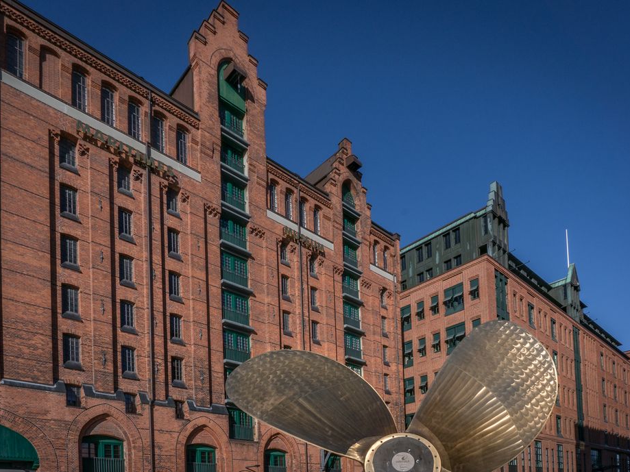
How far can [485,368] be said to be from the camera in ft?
62.6

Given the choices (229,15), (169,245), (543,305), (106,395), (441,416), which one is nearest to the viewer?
(441,416)

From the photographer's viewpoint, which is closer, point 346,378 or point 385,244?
point 346,378

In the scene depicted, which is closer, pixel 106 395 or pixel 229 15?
pixel 106 395

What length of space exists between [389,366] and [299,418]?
3761 cm

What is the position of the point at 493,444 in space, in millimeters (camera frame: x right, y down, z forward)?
(4570, 5340, 18815)

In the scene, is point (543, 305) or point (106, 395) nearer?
point (106, 395)

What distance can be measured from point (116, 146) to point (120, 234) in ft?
14.5

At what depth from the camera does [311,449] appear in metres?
45.9

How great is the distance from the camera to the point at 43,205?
107 feet

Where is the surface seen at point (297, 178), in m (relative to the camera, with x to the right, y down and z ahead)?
(-1.20, -3.87, 49.71)

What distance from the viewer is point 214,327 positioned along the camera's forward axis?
40.2m

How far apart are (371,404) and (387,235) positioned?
40975 mm

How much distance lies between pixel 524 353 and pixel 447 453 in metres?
3.28

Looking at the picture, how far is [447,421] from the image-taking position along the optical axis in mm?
19002

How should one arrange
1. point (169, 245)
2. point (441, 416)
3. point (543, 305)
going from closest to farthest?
1. point (441, 416)
2. point (169, 245)
3. point (543, 305)

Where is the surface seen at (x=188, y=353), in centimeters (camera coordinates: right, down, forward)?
(-655, 605, 3825)

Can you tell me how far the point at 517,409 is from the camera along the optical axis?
731 inches

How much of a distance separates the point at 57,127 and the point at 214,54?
44.1ft

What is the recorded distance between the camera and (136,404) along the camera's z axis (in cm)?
3468

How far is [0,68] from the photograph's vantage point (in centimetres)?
3225

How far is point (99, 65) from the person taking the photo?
1455 inches

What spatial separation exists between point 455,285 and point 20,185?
43.5 meters
